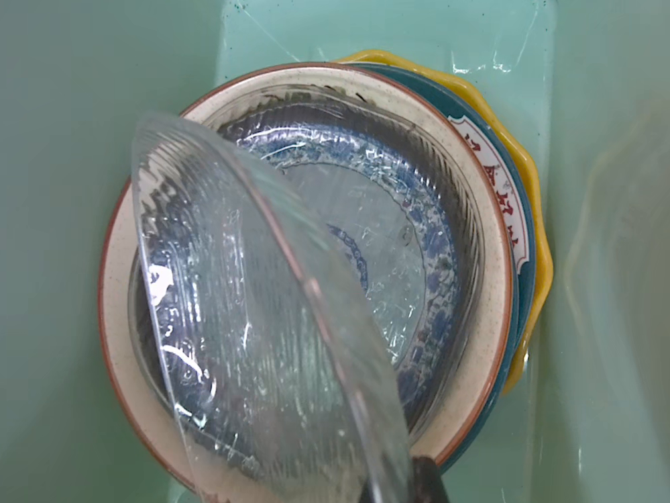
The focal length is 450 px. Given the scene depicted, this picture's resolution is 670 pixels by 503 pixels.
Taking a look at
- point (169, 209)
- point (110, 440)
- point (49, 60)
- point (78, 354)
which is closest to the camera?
point (169, 209)

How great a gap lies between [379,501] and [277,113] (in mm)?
169

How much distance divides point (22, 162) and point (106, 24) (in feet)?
0.228

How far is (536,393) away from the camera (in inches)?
9.04

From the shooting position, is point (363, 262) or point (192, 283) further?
point (363, 262)

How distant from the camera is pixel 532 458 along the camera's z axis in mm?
231

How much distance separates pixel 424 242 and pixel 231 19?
18.9 cm

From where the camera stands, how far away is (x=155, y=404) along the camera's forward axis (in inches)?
8.19

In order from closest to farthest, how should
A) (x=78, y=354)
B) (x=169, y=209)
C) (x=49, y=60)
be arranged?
(x=169, y=209) → (x=49, y=60) → (x=78, y=354)

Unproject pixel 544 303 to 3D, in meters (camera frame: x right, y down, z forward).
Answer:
(0.111, 0.026, 0.224)

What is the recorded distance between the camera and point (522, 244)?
201 millimetres

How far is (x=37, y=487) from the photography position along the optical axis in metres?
0.205

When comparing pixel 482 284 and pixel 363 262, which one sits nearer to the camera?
pixel 482 284

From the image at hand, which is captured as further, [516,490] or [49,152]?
[516,490]

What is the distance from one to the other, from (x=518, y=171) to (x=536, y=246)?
0.035 meters

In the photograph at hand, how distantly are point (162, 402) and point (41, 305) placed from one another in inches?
2.32

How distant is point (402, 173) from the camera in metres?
0.199

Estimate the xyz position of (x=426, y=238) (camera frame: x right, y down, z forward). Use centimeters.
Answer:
(4.3, -0.6, 19.9)

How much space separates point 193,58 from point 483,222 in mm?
190

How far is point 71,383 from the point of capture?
0.215m

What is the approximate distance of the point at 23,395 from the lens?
195mm

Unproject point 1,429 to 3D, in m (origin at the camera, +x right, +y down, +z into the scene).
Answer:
(-0.120, 0.060, 0.189)

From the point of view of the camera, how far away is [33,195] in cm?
19.1
